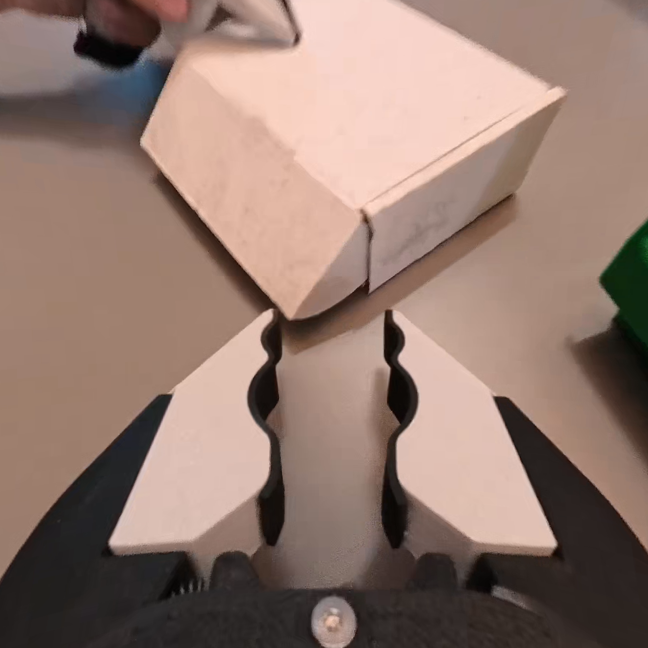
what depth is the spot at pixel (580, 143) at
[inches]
9.0 in
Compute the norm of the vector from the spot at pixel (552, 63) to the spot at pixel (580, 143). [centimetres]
7.6 cm
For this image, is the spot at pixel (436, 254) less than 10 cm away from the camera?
no
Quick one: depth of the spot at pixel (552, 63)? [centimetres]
26.5 cm
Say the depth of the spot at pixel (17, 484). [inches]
6.5 in
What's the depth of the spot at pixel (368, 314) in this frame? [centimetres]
18.8 cm
